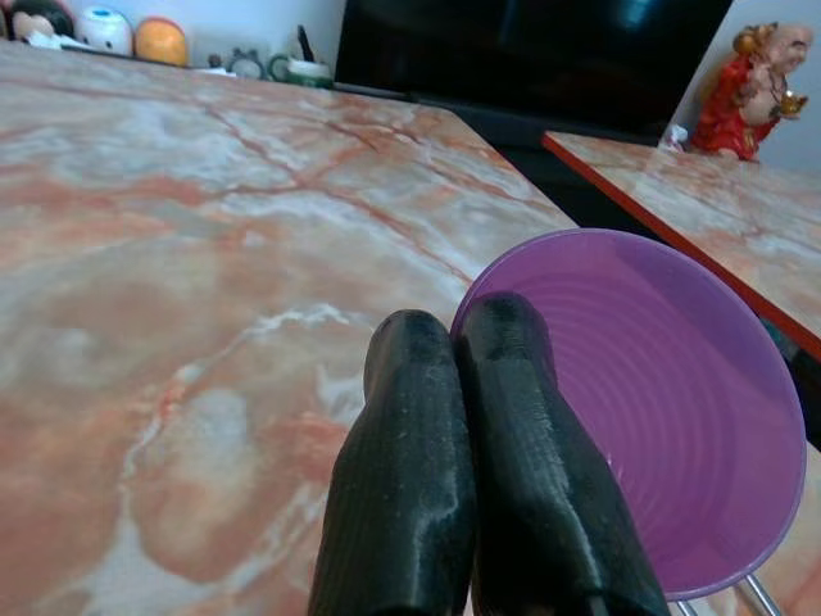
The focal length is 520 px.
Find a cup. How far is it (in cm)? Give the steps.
Pixel: (286, 69)
Edge pixels: (268, 65), (331, 77)
Apparent size = sqrt((331 - 268)^2 + (77 - 65)^2) = 64 px
Physical size: about 14.6 cm
Distance = focal length * physical size / apparent size = 520 * 14.6 / 64 = 118.6 cm
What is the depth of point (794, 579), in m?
0.265
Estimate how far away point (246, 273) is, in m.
0.355
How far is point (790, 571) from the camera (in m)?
0.268
